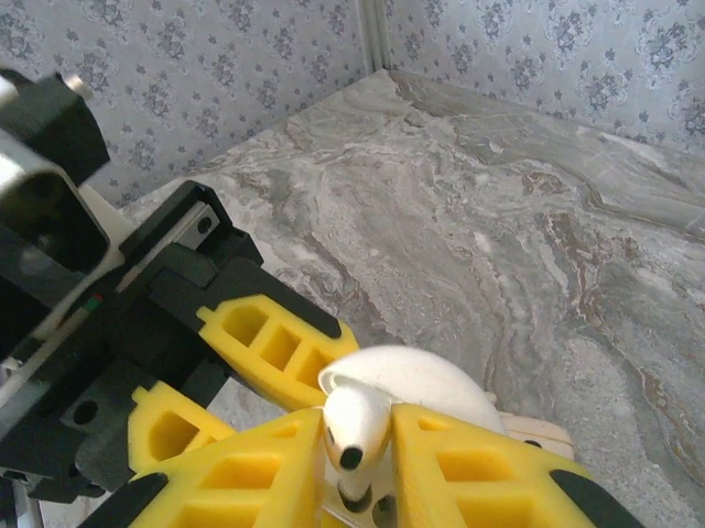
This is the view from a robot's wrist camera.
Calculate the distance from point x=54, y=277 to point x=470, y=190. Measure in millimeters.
around 475 mm
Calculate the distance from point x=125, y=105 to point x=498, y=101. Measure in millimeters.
around 550 mm
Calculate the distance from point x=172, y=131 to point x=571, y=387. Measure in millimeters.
around 647 mm
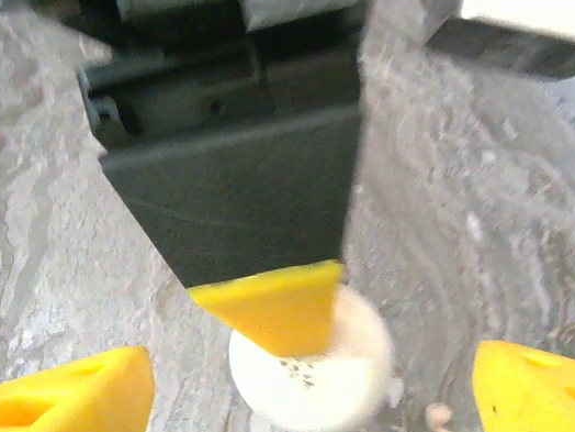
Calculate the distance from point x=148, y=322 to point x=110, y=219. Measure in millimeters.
around 94 mm
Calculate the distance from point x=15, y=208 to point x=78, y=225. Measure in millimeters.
around 50 mm
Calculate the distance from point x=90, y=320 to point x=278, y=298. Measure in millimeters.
around 238 mm
